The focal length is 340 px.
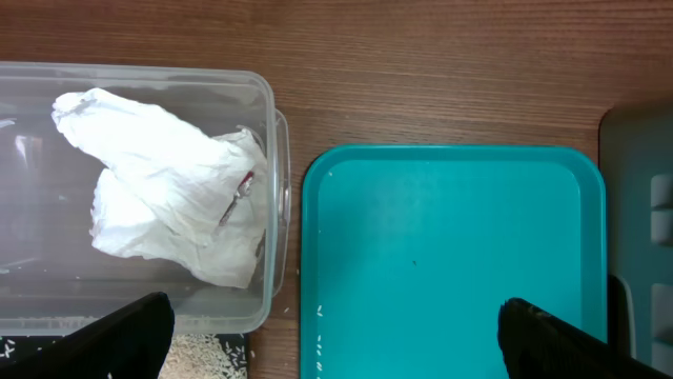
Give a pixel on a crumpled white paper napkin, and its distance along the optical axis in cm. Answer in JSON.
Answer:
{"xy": [167, 190], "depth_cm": 29.0}

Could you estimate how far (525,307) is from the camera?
0.09 metres

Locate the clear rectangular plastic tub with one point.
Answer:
[276, 190]

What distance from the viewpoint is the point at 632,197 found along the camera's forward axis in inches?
12.65

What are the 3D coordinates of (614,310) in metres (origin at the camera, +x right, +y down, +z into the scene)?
(0.274, 0.118, 0.335)

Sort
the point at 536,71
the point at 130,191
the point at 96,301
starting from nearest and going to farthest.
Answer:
the point at 130,191 < the point at 96,301 < the point at 536,71

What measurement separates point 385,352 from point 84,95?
0.35 m

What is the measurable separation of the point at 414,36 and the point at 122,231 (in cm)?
34.2

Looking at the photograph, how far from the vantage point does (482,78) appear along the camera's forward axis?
355 mm

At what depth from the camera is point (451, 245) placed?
0.35 metres

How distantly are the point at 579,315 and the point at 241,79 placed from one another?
396mm

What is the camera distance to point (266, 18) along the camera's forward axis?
34.7 cm

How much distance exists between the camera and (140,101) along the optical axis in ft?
0.92

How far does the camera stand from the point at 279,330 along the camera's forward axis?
341 millimetres

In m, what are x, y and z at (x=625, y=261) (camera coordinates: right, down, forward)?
(0.277, 0.068, 0.326)

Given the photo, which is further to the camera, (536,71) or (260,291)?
(536,71)

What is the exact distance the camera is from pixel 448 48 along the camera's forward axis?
0.35 meters

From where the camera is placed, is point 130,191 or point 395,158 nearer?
point 130,191

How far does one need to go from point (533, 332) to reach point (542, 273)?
31.9cm
